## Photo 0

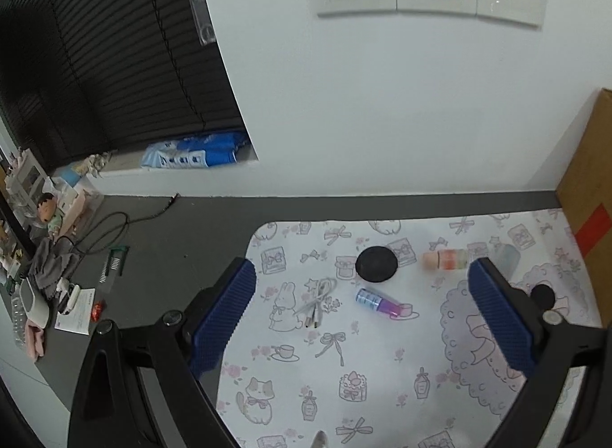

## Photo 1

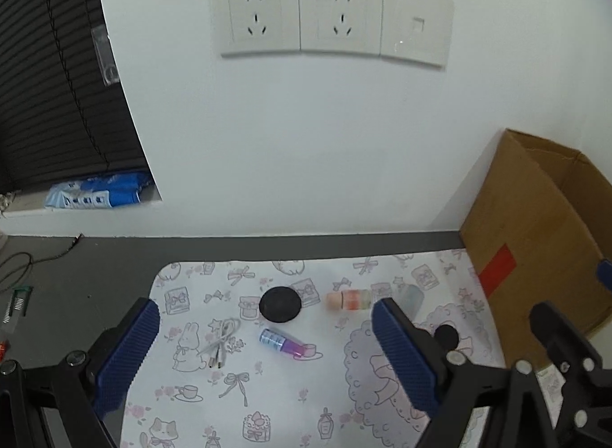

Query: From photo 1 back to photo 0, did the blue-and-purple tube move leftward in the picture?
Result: no
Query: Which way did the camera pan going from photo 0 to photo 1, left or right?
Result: right
